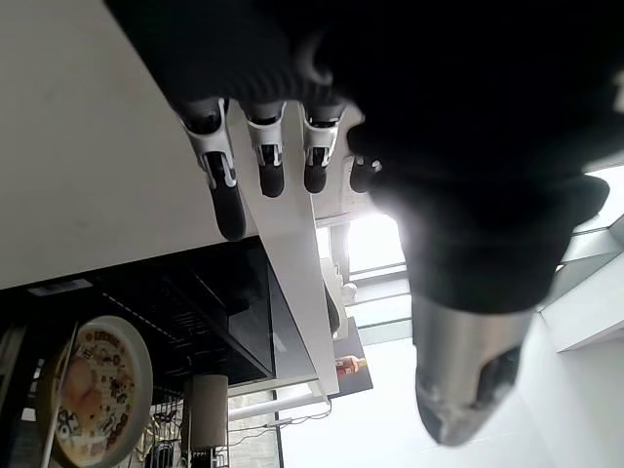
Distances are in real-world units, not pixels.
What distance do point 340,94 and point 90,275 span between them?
0.336 metres

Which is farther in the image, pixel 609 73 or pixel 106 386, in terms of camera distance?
pixel 106 386

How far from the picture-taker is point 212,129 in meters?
0.103

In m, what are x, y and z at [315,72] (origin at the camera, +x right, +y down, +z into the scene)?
(0.000, -0.036, 0.062)

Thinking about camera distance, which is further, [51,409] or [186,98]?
[51,409]

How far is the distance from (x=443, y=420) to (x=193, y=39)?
0.364ft

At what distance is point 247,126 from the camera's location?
5.44 inches

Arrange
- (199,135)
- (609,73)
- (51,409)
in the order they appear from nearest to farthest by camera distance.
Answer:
(609,73)
(199,135)
(51,409)

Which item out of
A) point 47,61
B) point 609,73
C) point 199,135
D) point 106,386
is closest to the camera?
point 609,73

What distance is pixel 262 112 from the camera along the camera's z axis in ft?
0.409

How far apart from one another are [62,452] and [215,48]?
45.3cm

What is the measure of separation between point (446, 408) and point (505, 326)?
0.033 metres

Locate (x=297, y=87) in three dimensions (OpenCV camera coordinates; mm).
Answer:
(-4, -36, 68)

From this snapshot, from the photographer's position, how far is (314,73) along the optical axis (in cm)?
6.3

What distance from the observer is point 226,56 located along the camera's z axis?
0.064 m

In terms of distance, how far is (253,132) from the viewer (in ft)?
0.455

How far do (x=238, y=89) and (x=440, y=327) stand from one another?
0.239 feet

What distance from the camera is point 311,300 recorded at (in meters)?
0.321

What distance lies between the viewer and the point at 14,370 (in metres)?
0.295

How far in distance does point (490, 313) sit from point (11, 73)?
211 millimetres

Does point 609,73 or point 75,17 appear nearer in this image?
point 609,73

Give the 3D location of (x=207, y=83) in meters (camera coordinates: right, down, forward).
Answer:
(-0.025, -0.039, 0.071)

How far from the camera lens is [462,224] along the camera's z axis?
0.056 meters
